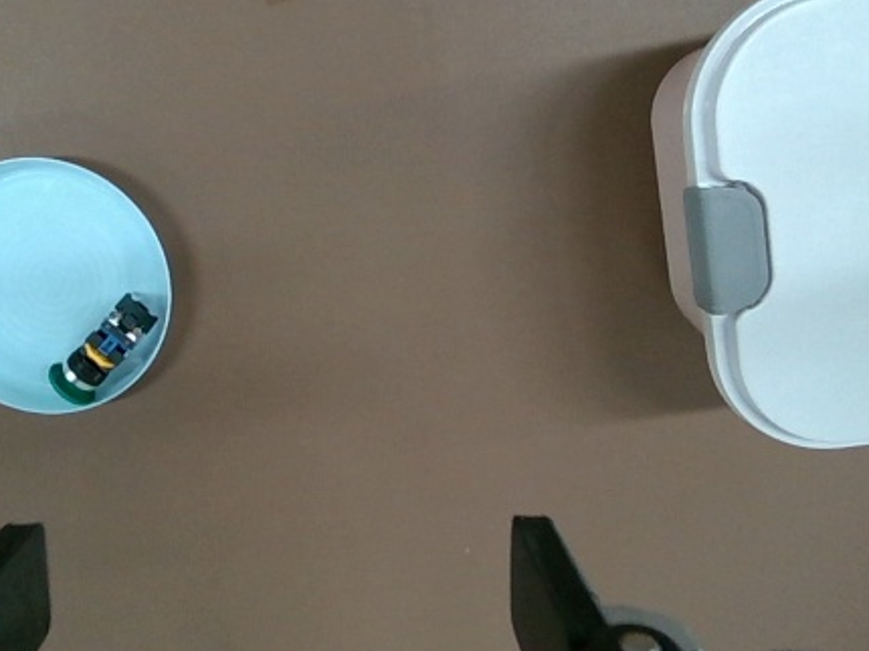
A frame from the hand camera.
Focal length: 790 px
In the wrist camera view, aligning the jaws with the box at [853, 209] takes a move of 26 cm right and 6 cm up.
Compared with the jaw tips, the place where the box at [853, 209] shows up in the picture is higher.
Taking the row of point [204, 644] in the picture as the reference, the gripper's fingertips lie above it.
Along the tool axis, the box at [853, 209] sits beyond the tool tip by 22 cm.
